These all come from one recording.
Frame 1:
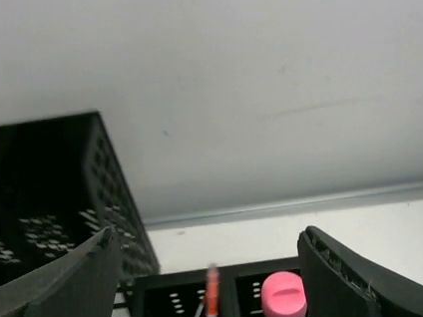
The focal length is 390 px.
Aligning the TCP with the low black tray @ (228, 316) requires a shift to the right.
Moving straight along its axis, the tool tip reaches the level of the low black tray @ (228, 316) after 61mm.
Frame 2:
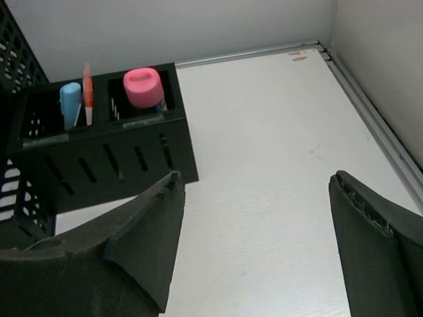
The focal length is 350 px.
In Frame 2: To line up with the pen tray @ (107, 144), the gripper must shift left.
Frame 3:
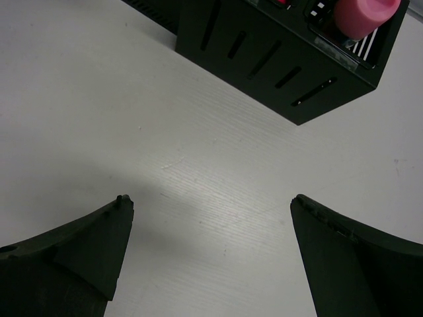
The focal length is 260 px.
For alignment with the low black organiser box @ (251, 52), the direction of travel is right.
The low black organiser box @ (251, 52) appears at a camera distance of 252mm.
